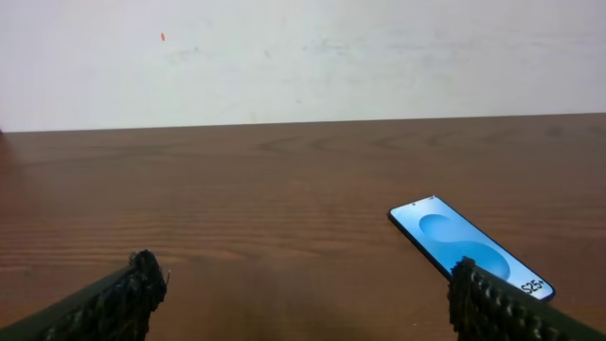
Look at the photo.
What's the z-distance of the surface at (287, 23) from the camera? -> roughly 20.2 in
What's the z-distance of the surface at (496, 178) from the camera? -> roughly 17.1 in
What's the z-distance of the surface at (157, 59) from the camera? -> roughly 20.8 in
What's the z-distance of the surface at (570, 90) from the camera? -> roughly 23.7 in
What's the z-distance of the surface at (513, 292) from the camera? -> roughly 2.8 in
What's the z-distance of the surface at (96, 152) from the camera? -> roughly 20.3 in
